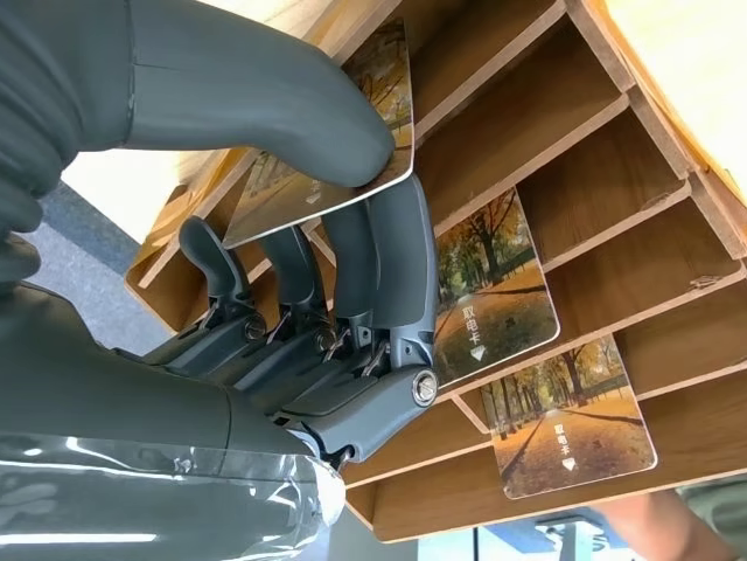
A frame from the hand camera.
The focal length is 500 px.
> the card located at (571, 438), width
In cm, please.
It measures about 5.2 centimeters.
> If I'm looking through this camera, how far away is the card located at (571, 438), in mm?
I'd say 170 millimeters.
